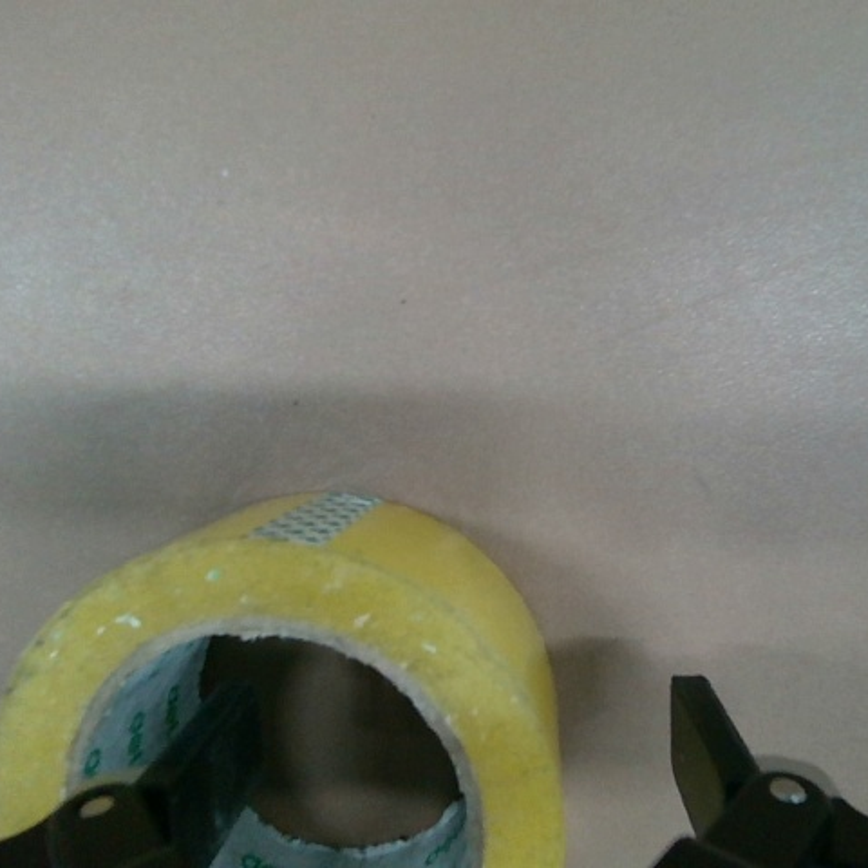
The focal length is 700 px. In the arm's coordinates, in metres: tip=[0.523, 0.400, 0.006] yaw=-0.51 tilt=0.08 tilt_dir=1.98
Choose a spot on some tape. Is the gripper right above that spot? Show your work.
Tape: pixel (353, 574)
Where the gripper would land: (466, 691)
Offset right in the picture ~ -0.015 m
Offset up in the picture ~ 0.039 m
Picture right, in the arm's axes = (cos(yaw), sin(yaw)) = (cos(-0.51), sin(-0.51)) = (0.873, -0.488)
Picture up, in the arm's axes = (-sin(yaw), cos(yaw)) = (0.488, 0.873)
Move = offset right * picture right + offset up * picture up = -0.015 * (0.873, -0.488) + 0.039 * (0.488, 0.873) = (0.006, 0.041) m
New position = tip + move = (0.523, 0.400) + (0.006, 0.041) = (0.529, 0.441) m
Length of the move = sqrt(0.006**2 + 0.041**2) = 0.041 m
Lined up (within 0.02 m)? 0.041 >= 0.02, so no
